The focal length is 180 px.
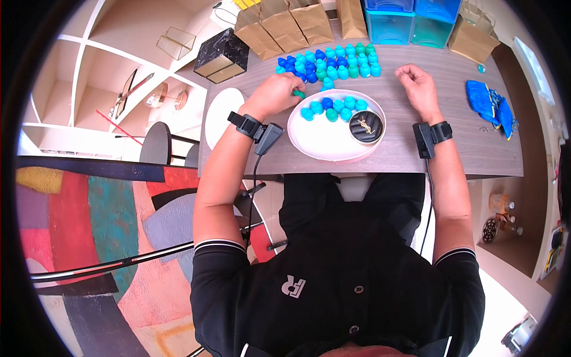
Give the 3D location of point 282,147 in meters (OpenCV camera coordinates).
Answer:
(-0.030, -0.094, 0.444)

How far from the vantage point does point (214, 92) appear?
542mm

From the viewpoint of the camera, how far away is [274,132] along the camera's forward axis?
13.38 inches

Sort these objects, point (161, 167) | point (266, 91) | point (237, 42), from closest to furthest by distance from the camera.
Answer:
point (266, 91) < point (237, 42) < point (161, 167)

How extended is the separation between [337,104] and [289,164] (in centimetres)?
18.1

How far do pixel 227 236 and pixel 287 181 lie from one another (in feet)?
1.21

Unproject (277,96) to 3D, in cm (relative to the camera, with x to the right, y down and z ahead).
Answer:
(-3.3, -17.1, 32.2)

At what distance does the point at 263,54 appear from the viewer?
446 mm

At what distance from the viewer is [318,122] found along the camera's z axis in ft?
1.35

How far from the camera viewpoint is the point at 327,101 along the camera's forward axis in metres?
0.36

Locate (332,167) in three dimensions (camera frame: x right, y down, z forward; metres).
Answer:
(0.083, -0.040, 0.397)

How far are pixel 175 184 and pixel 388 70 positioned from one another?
0.91m

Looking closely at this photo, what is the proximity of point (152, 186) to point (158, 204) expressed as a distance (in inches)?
3.39

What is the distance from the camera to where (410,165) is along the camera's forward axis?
1.109ft

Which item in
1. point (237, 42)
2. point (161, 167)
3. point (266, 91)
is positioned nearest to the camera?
point (266, 91)

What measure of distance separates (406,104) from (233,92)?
0.46m

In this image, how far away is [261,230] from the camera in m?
1.12

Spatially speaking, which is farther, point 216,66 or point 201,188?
point 216,66

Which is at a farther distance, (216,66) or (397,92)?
(216,66)

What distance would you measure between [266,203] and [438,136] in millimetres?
1071

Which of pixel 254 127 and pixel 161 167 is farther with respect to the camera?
pixel 161 167

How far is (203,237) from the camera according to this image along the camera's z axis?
0.27 metres

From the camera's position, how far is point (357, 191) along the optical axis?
1.952ft
